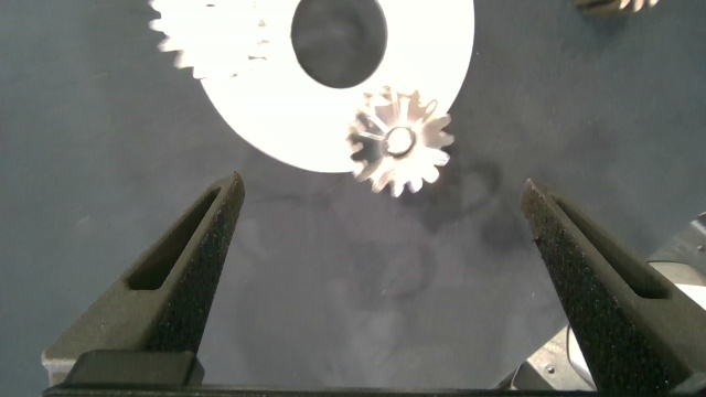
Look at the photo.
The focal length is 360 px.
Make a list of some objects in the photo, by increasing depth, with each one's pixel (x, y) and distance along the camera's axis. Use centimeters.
silver metal gear: [212, 38]; 15.1 cm
silver metal gear: [396, 140]; 16.6 cm
white disc with hole: [290, 117]; 18.4 cm

